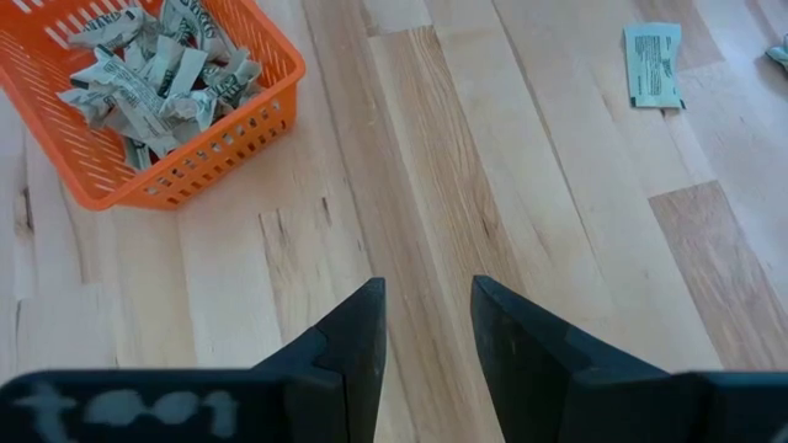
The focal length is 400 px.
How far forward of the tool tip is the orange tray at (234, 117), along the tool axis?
0.084 meters.
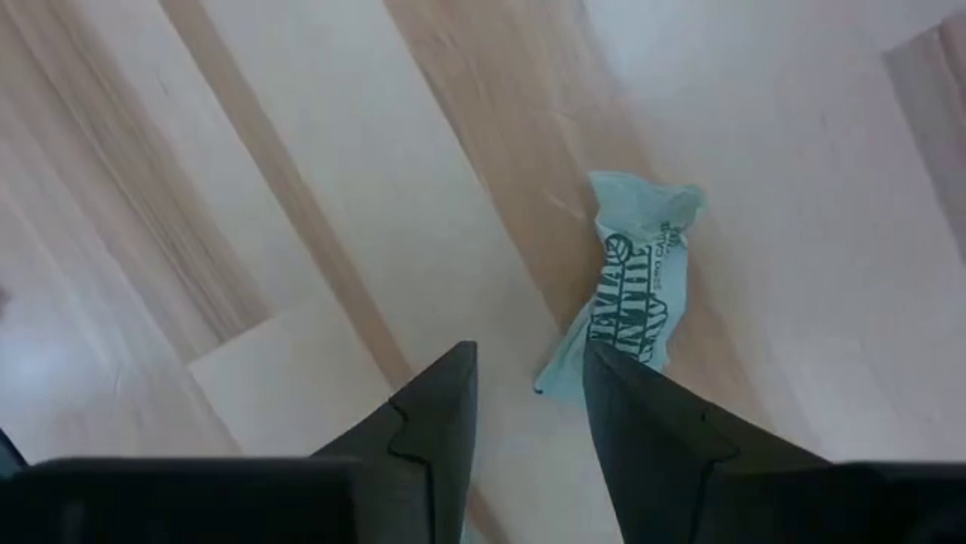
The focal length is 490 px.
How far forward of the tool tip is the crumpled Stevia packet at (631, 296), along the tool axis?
0.009 meters.
